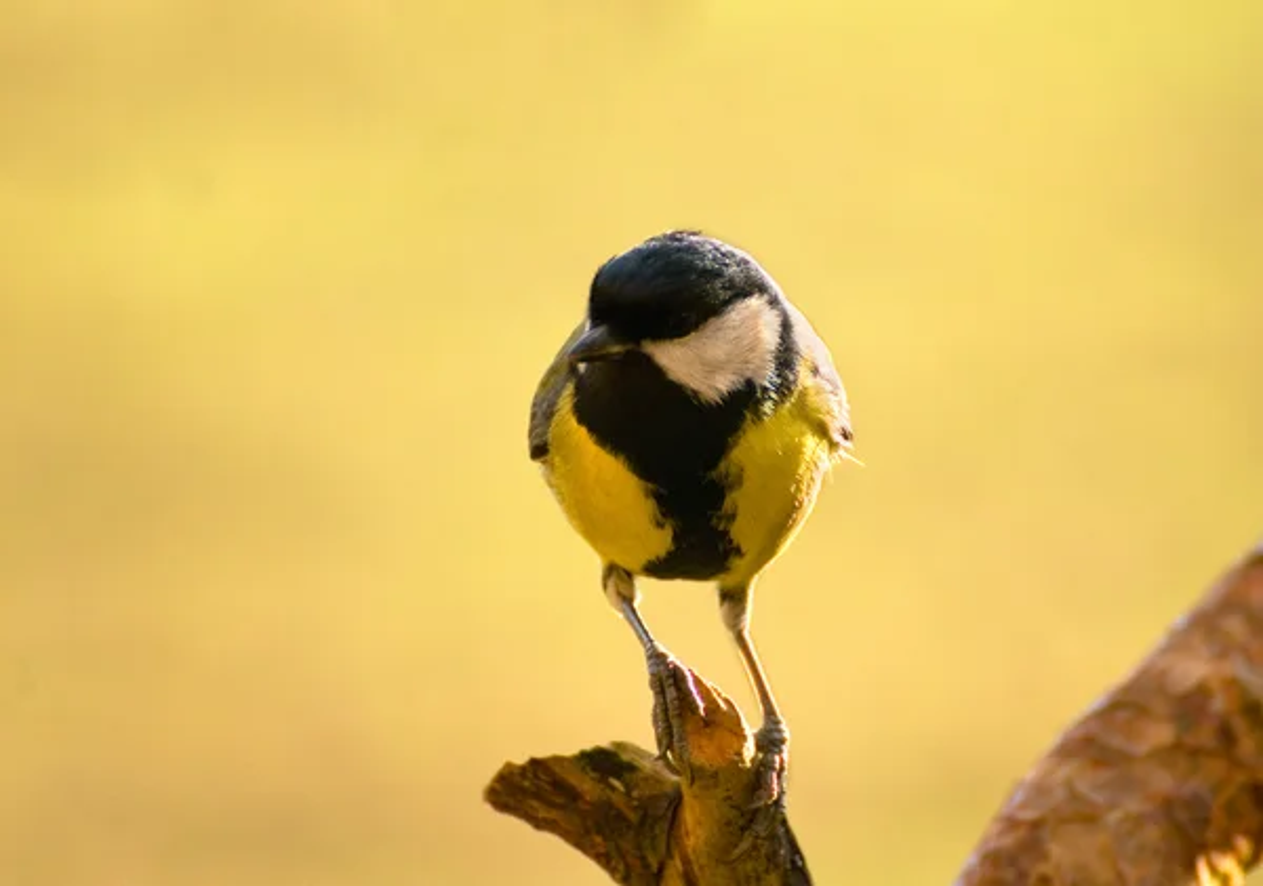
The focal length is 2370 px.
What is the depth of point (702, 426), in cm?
30.4
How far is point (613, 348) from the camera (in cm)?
29.4
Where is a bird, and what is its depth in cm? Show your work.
Location: (693, 445)
Opposite edges: (672, 230), (756, 807)
Size in the image = √((756 − 672)² + (807 − 230)²) = 583 px
True size ≈ 7.6 cm
Distance from the camera = focal length × true size / size in the image = 2370 × 7.6 / 583 = 30.9 cm
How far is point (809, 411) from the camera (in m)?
0.322
